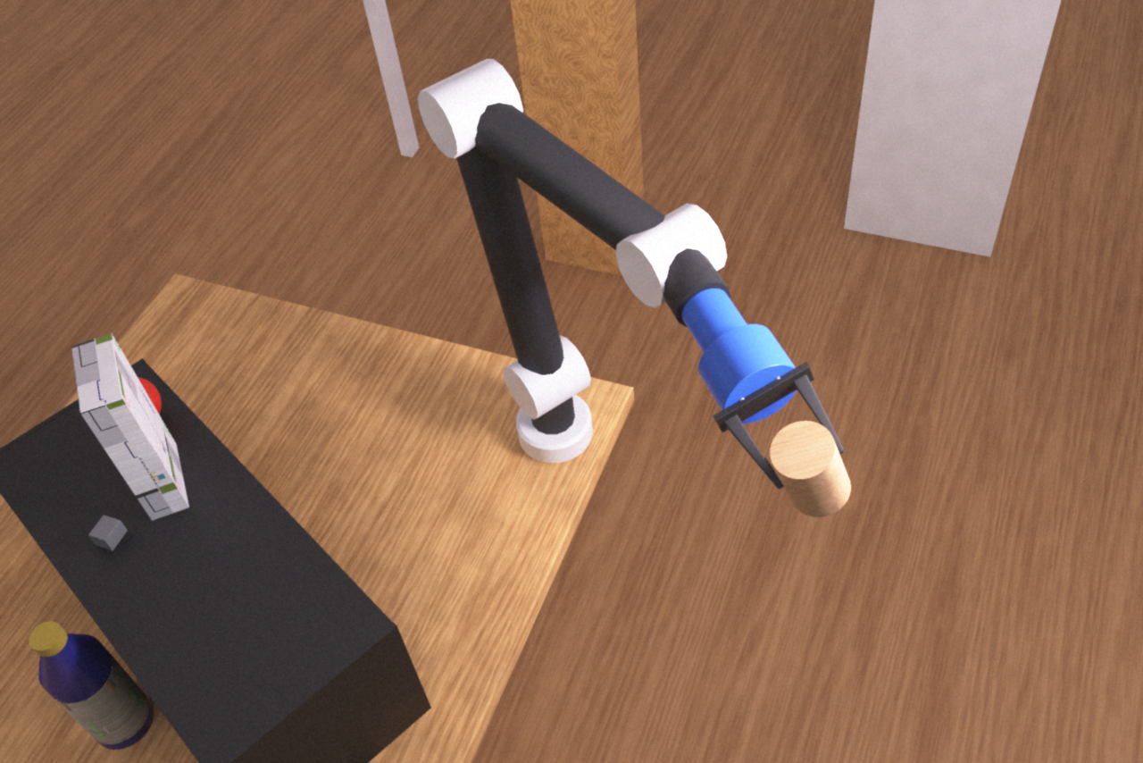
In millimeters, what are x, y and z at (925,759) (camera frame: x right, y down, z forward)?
(562, 600, 1806)

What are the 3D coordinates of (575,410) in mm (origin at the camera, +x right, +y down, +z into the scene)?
(5, 35, 1385)

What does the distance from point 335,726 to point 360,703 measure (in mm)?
31

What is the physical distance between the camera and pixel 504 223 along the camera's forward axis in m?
1.16

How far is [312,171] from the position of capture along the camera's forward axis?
9.459 feet

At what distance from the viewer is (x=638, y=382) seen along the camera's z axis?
7.714 ft

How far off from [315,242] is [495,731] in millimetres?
1316

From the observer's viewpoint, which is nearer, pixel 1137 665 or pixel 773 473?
pixel 773 473

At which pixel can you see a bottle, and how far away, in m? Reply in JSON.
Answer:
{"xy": [91, 686], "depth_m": 1.098}

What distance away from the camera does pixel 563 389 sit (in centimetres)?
129.9

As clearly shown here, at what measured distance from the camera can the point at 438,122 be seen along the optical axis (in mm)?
1084

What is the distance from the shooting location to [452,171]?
2.84 metres

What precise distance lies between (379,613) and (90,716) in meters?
0.33

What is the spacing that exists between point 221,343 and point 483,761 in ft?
2.67

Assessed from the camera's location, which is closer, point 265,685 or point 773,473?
point 773,473

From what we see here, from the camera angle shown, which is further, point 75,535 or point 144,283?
point 144,283

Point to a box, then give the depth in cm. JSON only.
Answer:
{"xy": [129, 425], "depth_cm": 105.1}

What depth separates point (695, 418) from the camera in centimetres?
228.0

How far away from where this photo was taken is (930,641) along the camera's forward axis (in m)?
1.93
